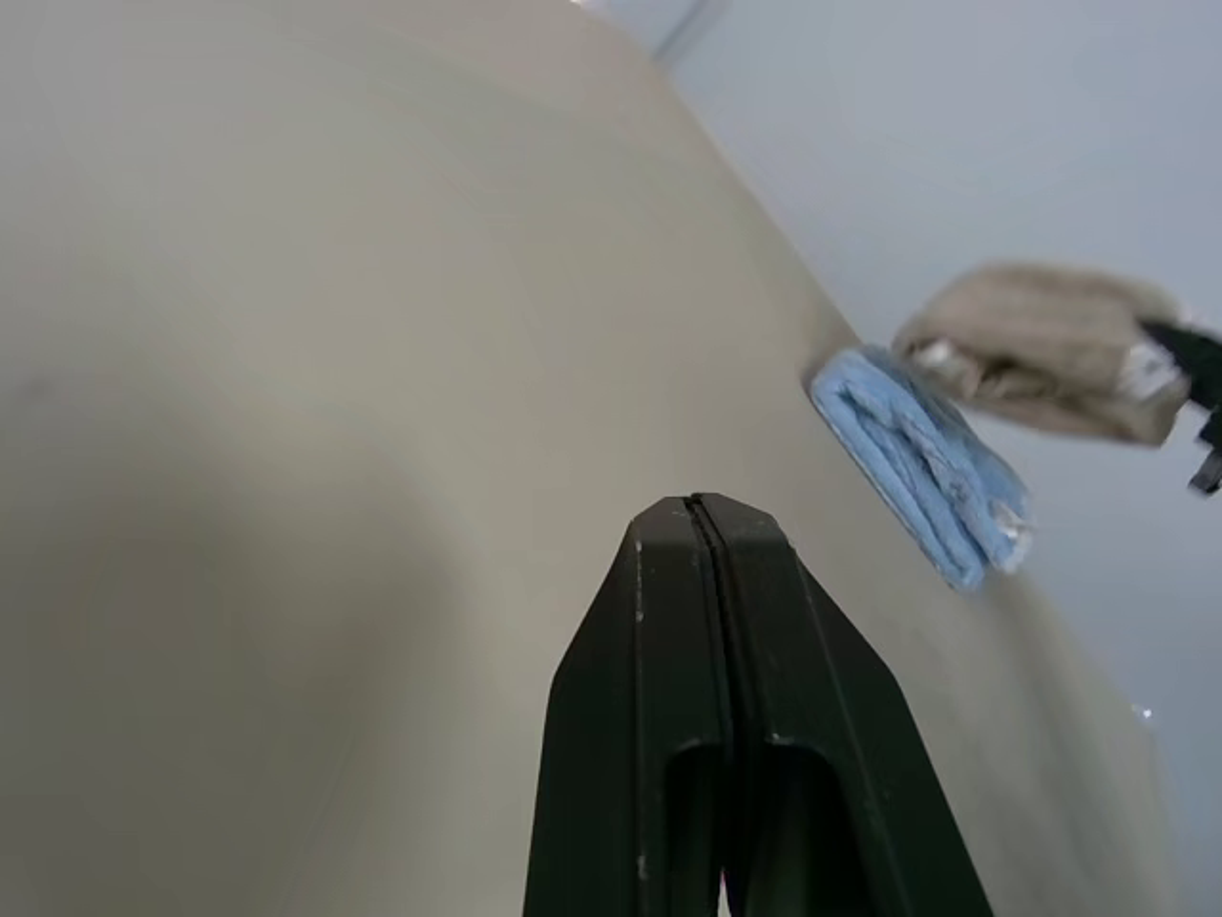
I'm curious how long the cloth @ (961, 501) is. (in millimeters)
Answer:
About 184 mm
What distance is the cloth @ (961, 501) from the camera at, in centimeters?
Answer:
About 49.9 cm
